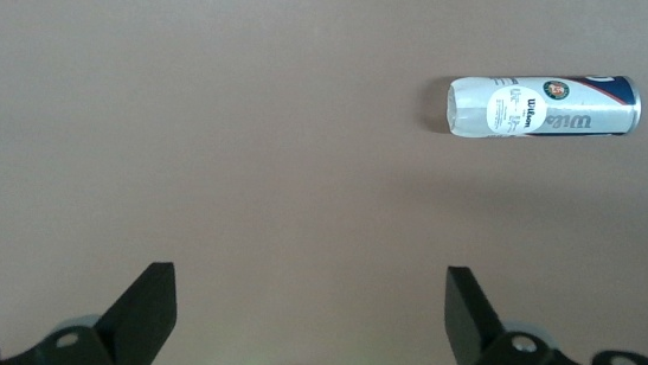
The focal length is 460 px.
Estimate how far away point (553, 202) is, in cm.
63.3
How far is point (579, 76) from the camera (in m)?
0.56
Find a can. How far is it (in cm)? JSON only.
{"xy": [493, 107], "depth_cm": 54.3}
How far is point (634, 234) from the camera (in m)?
0.64
